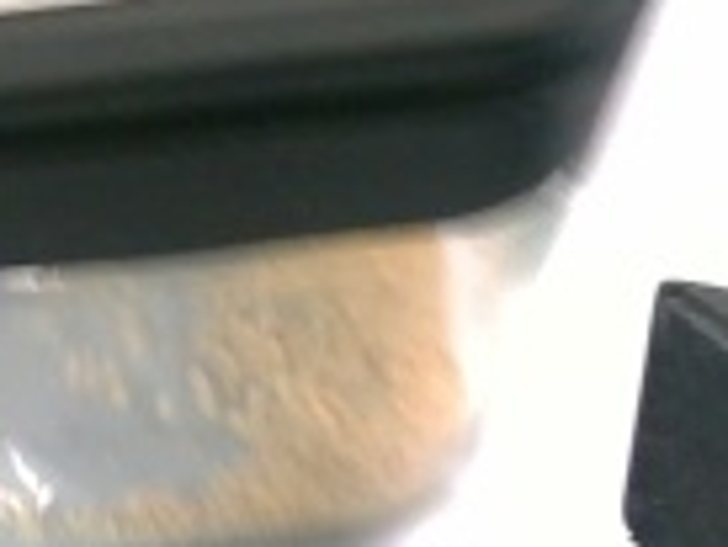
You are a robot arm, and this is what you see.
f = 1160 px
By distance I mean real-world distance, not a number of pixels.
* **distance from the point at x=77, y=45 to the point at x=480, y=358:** 10 cm
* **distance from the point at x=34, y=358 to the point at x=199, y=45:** 9 cm
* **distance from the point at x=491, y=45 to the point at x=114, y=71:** 2 cm
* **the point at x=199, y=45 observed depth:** 7 cm
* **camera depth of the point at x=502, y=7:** 7 cm
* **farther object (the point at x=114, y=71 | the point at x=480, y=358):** the point at x=480, y=358
